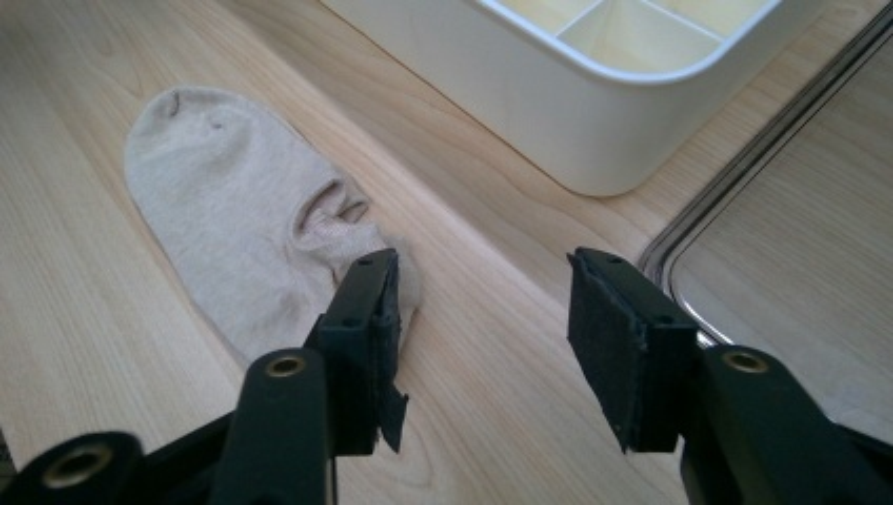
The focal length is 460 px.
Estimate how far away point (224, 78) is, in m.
0.260
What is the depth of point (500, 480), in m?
0.158
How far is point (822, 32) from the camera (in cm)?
22.3
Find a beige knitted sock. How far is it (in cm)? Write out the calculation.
Position in the image: (249, 205)
Endpoints: (172, 265), (314, 152)
Apparent size = sqrt((314 - 172)^2 + (265 - 152)^2) = 181 px
Real size ≈ 8.3 cm
Depth = focal length * real size / apparent size = 460 * 8.3 / 181 = 21.1 cm
